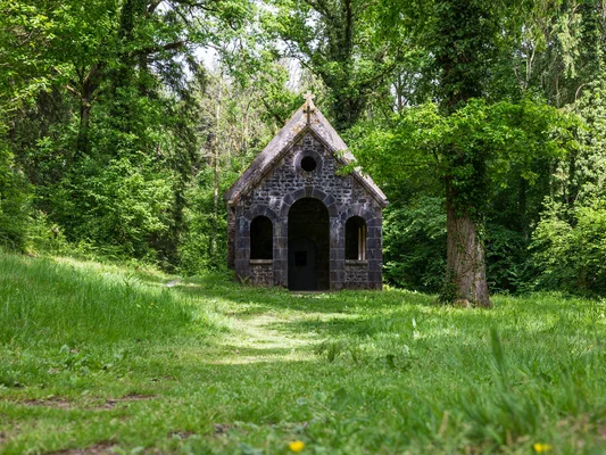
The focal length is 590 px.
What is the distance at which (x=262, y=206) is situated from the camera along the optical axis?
2206 centimetres

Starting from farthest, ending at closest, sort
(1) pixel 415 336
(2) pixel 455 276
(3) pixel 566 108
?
(3) pixel 566 108
(2) pixel 455 276
(1) pixel 415 336

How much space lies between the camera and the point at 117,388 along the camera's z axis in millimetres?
4943

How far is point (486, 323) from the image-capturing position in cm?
922

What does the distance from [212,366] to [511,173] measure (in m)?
22.1

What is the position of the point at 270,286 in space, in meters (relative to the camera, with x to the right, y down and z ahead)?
(-1.20, 2.14, 21.68)

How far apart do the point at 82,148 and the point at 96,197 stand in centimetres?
338

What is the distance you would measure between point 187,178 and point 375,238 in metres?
14.6

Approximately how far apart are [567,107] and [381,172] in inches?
468

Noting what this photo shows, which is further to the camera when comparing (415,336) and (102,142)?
(102,142)

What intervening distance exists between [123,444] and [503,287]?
26528mm

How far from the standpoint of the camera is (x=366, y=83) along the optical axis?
28.0 metres

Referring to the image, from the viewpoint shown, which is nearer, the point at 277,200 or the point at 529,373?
the point at 529,373

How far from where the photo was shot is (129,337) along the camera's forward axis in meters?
8.07

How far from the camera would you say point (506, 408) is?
2.54 meters

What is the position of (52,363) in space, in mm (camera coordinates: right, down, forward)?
(-2431, 1321, 5791)

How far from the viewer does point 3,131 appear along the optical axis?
17.1 meters

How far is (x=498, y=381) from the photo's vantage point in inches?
106

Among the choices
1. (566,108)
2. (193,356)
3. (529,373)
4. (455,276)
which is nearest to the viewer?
(529,373)

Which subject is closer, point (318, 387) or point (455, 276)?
point (318, 387)

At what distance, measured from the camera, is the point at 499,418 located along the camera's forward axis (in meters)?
2.48

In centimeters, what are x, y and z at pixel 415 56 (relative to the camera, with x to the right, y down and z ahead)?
(482, -732, 2535)

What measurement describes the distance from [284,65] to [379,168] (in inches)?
994
